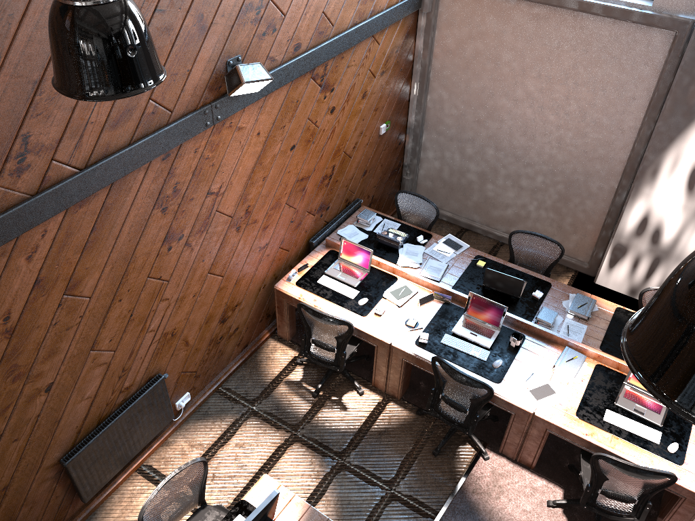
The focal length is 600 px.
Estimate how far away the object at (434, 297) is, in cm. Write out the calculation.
Edges: (419, 299), (451, 297)
Physical span ≈ 32.1 cm
Span in the image = √((451 − 419)² + (299 − 297)²) = 32 px
Distance = focal length × physical span / span in the image = 600 × 32.1 / 32 = 601.9 cm
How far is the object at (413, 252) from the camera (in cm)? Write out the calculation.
Edges: (400, 250), (422, 255)
Physical span ≈ 25.0 cm
Span in the image = √((422 − 400)² + (255 − 250)²) = 23 px
Distance = focal length × physical span / span in the image = 600 × 25.0 / 23 = 652.2 cm
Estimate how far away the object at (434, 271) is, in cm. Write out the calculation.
Edges: (423, 265), (444, 273)
Physical span ≈ 24.1 cm
Span in the image = √((444 − 423)² + (273 − 265)²) = 22 px
Distance = focal length × physical span / span in the image = 600 × 24.1 / 22 = 657.3 cm
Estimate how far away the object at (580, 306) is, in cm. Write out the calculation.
Edges: (563, 305), (596, 305)
Physical span ≈ 33.3 cm
Span in the image = 596 − 563 = 33 px
Distance = focal length × physical span / span in the image = 600 × 33.3 / 33 = 605.5 cm
